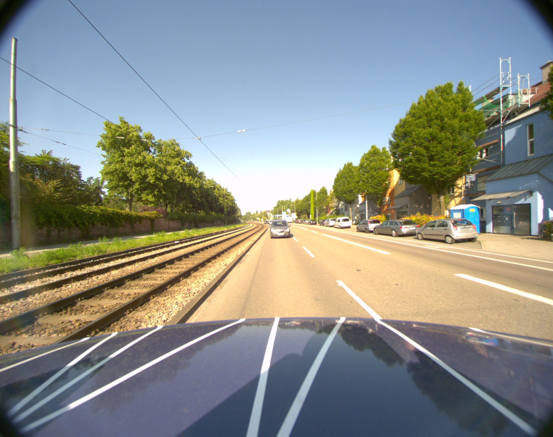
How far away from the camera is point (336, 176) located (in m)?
42.2

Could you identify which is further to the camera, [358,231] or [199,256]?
[358,231]

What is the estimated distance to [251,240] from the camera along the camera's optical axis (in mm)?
16696

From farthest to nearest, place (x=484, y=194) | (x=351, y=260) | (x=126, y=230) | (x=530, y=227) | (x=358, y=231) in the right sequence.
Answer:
(x=358, y=231)
(x=126, y=230)
(x=484, y=194)
(x=530, y=227)
(x=351, y=260)

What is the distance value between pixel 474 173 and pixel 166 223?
34714 mm

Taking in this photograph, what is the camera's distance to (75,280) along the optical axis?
20.4 ft

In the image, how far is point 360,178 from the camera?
100 feet

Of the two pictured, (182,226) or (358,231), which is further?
(182,226)

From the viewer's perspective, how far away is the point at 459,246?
1134 centimetres

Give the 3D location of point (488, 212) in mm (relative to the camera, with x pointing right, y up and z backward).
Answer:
(15604, 603, -14364)

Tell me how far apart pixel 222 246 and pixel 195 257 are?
13.4ft

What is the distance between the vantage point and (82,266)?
796 centimetres

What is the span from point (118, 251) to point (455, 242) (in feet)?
65.9

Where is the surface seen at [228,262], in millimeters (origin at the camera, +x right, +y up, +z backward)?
(-1982, -1699, -7899)

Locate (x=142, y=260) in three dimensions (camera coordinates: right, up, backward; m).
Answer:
(-6.56, -1.93, -9.44)

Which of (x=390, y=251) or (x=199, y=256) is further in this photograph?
(x=199, y=256)

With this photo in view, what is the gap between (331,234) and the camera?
19.5m

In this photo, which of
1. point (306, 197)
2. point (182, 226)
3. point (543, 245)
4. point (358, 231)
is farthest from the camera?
point (306, 197)

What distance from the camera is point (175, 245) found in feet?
45.5

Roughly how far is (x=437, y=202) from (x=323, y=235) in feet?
48.8

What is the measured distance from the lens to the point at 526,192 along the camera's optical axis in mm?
12182

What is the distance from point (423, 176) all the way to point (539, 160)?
20.4 ft

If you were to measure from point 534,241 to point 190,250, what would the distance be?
1966 cm
